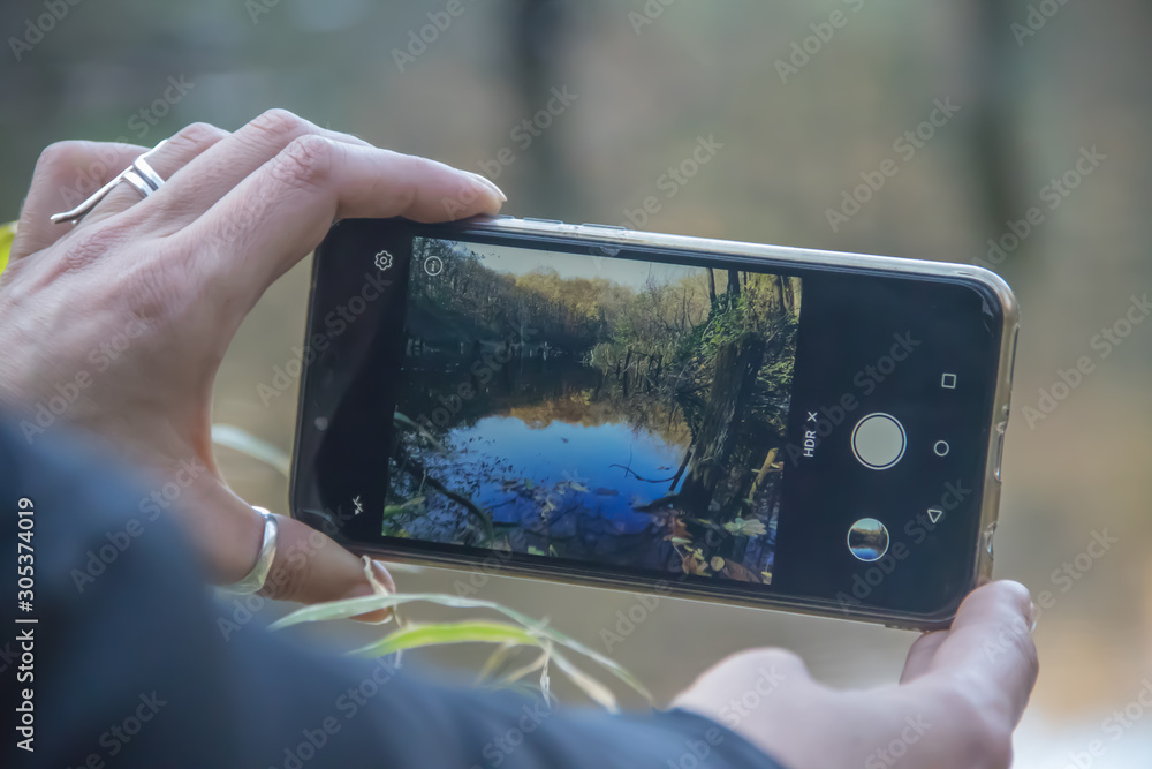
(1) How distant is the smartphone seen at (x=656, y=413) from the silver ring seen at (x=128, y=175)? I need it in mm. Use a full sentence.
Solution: Measured point to point, the silver ring seen at (x=128, y=175) and the smartphone seen at (x=656, y=413) are 127 millimeters apart.
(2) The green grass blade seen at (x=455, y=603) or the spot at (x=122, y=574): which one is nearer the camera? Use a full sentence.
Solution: Of the green grass blade seen at (x=455, y=603) and the spot at (x=122, y=574), the shallower in depth is the spot at (x=122, y=574).
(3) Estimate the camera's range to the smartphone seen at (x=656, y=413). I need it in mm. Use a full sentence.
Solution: The distance between the lens and the smartphone seen at (x=656, y=413) is 209 millimeters.
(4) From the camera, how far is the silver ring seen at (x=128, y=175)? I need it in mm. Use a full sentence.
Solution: The distance between the camera and the silver ring seen at (x=128, y=175) comes out to 205 millimeters.
